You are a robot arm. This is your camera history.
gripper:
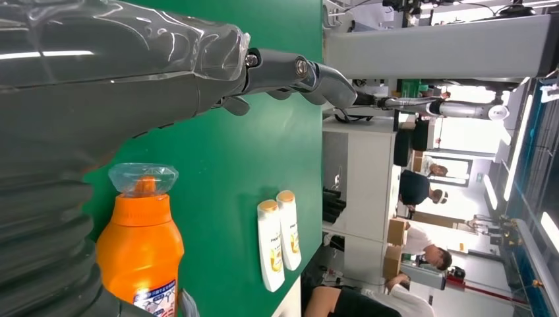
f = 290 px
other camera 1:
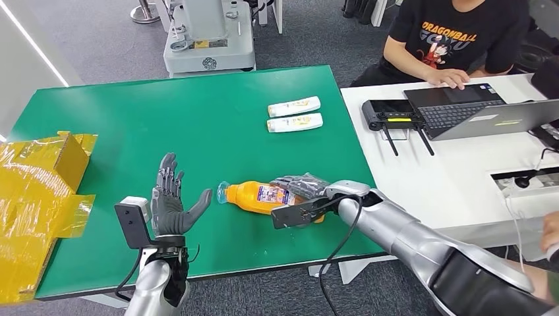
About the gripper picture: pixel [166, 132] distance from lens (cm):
30.8
